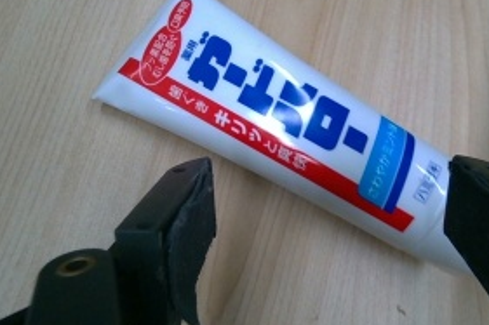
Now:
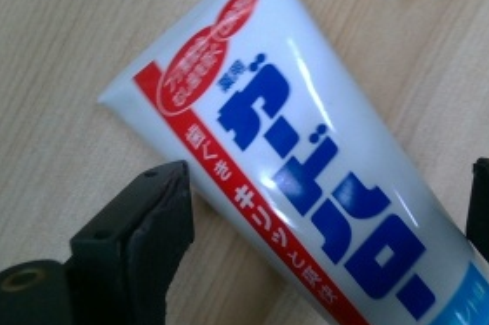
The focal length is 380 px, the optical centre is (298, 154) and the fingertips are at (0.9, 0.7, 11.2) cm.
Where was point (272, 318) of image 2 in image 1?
[262, 228]
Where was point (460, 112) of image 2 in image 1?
[356, 57]
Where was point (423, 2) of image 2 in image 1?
out of view
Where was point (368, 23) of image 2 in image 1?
[278, 13]
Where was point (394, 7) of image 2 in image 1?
[292, 1]
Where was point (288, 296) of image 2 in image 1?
[271, 203]
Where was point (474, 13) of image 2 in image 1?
out of view
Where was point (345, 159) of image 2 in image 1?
[281, 74]
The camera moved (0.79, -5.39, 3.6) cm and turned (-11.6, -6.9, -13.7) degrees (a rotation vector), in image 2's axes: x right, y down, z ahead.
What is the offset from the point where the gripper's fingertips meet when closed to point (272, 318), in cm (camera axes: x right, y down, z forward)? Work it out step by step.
Same point in image 1: (262, 228)
Lens distortion: small
Without the rotation = (262, 228) rotated by (11.6, 6.9, 13.7) degrees = (301, 146)
Disparity in y = 146 − 318 = -172 px
Pixels from centre = 146 − 154 = -8 px
Depth = (focal length × move down − pixels from centre × move ahead) ÷ disparity = (380 × (-5.39) − (-8) × 3.6) ÷ (-172) = (-2048.2 − (-28.8)) ÷ (-172) = -2019.4 ÷ (-172) = 11.7 cm
Right of the camera = (x − centre x) × depth ÷ focal length = (272 − 298) × 11.7 ÷ 380 = -0.8 cm
Down from the camera = (y − centre y) × depth ÷ focal length = (318 − 154) × 11.7 ÷ 380 = 5.0 cm
From the fingertips = (right, down, depth) − fingertips = (-0.8, 5.0, 11.7) − (0.9, 0.7, 11.2) = (-1.7, 4.3, 0.5) cm
Would the fingertips close on that exact spot? no
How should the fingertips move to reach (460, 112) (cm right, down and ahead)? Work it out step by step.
Same point in image 1: (356, 57)
Lens distortion: small
Without the rotation = (356, 57) rotated by (11.6, 6.9, 13.7) degrees = (444, -10)
Disparity in y = -10 − 112 = -122 px
Pixels from centre = -10 − 154 = -164 px
Depth = (focal length × move down − pixels from centre × move ahead) ÷ disparity = (380 × (-5.39) − (-164) × 3.6) ÷ (-122) = (-2048.2 − (-590.4)) ÷ (-122) = -1457.8 ÷ (-122) = 11.9 cm
Right of the camera = (x − centre x) × depth ÷ focal length = (460 − 298) × 11.9 ÷ 380 = 5.1 cm
Down from the camera = (y − centre y) × depth ÷ focal length = (112 − 154) × 11.9 ÷ 380 = -1.3 cm
From the fingertips = (right, down, depth) − fingertips = (5.1, -1.3, 11.9) − (0.9, 0.7, 11.2) = (4.2, -2.0, 0.7) cm
Would the fingertips close on that exact spot? maybe
